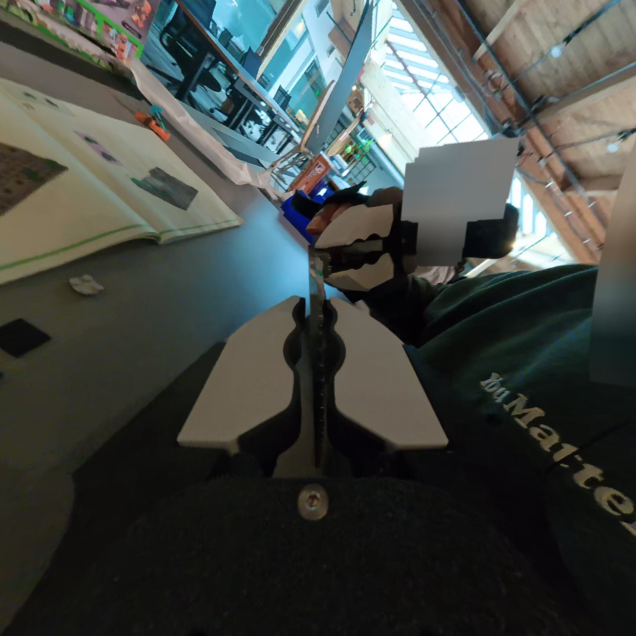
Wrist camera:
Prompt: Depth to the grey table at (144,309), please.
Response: 19.5 centimeters

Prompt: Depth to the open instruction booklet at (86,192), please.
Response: 19.6 centimeters

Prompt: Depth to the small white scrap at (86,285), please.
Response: 17.1 centimeters

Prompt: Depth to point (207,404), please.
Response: 7.2 centimeters

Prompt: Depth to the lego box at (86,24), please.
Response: 36.1 centimeters

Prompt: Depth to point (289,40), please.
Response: 486.9 centimeters

